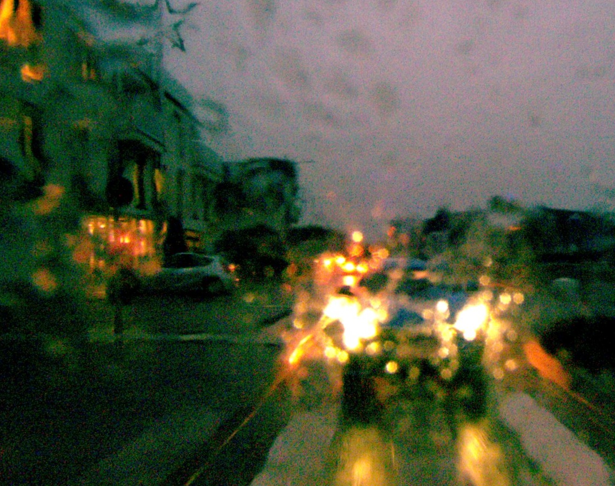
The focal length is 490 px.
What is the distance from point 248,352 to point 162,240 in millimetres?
17532

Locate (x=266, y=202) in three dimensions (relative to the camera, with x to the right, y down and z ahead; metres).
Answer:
(-2.89, -3.51, 45.46)

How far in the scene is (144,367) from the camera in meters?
7.75

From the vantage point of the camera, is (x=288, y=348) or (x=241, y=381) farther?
(x=288, y=348)

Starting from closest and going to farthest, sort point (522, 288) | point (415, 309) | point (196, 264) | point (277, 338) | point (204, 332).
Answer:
1. point (415, 309)
2. point (277, 338)
3. point (204, 332)
4. point (196, 264)
5. point (522, 288)

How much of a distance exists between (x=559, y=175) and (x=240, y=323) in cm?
808

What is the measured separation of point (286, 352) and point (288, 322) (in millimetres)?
3682

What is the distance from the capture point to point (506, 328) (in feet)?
33.5

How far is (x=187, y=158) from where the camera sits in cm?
3054

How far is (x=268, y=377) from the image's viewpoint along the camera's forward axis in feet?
22.8

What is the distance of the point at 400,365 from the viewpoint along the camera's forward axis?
521 cm

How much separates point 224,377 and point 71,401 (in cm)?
166

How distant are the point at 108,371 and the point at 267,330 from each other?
380cm

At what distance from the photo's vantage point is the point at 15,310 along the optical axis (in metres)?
15.4

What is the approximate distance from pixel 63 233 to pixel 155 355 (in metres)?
11.3

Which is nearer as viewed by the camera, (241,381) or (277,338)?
(241,381)

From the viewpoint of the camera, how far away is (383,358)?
17.4 ft

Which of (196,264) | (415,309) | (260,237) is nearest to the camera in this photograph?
(415,309)

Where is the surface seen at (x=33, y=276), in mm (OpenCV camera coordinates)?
(-7534, 1049, 16747)

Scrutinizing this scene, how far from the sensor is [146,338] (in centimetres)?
1014

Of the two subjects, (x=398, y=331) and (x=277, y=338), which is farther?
(x=277, y=338)

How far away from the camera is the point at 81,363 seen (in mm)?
8156

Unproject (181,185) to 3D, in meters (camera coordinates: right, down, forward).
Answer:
(-6.38, -3.13, 29.99)
